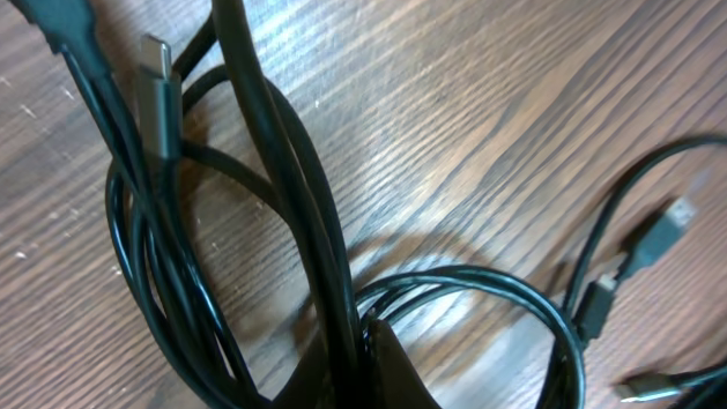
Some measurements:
how about the surface at (72, 98), is it farther than 300 millimetres from the camera no
What is the depth value of the surface at (294, 246)? A rough figure will do. Write numbers in words. one hundred forty-six millimetres
Estimate the camera's range to the surface at (124, 310). A rough figure will do. Write numbers in words. one hundred thirty-six millimetres
I want to know how far the surface at (466, 119) is from the camera. A rough figure will do. Write numbers in words. one hundred fifty-two millimetres
Give the depth of the surface at (575, 102) relative to the camera. A rough figure will do. Write numbers in words. one hundred sixty-two millimetres
